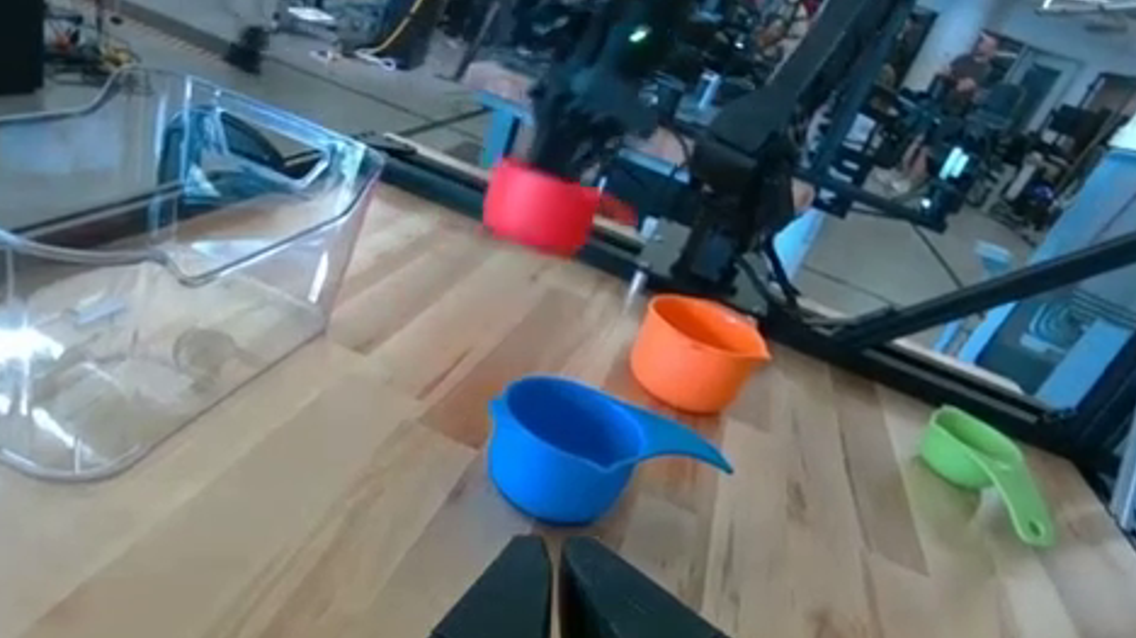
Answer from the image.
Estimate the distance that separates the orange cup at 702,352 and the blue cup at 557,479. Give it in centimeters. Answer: about 19 cm
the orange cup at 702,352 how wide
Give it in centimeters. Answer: about 8 cm
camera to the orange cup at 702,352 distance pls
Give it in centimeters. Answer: about 50 cm
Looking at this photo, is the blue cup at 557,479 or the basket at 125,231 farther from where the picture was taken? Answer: the basket
